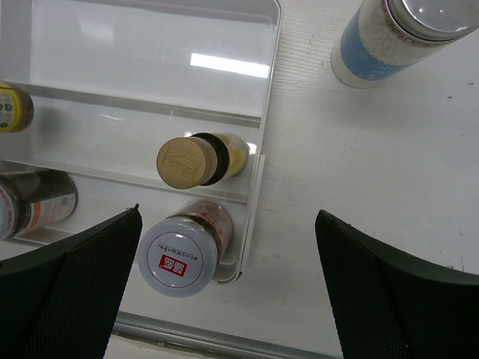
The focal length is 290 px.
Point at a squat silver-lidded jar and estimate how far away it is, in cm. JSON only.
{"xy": [177, 263], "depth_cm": 22.3}
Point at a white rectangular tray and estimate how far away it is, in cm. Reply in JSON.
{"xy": [149, 98], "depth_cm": 30.5}
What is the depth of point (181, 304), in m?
0.34
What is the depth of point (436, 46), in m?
0.16
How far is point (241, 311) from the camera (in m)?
0.34
